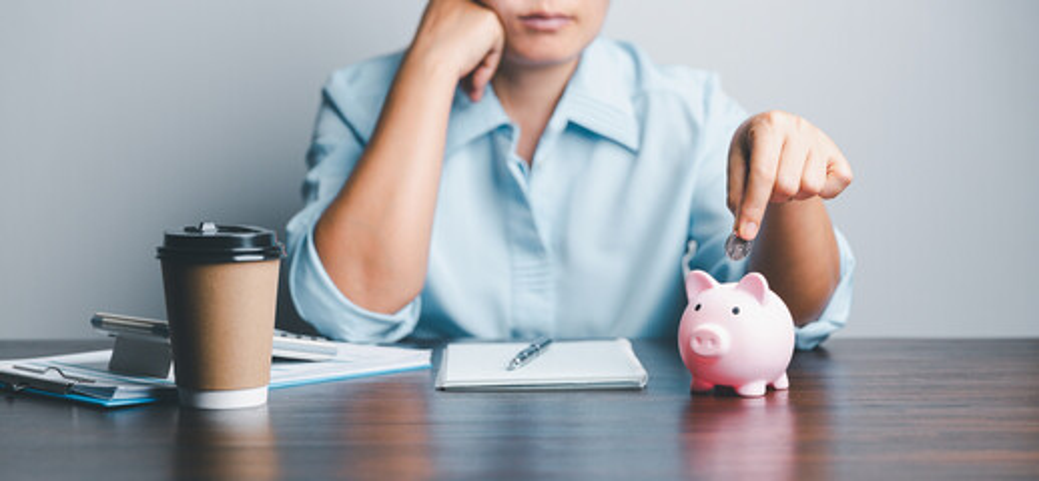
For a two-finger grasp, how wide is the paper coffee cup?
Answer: 2.9 inches
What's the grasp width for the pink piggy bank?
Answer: 3.3 inches
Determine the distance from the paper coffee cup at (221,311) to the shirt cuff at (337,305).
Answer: 18.5 inches
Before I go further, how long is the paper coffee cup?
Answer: 5.0 inches
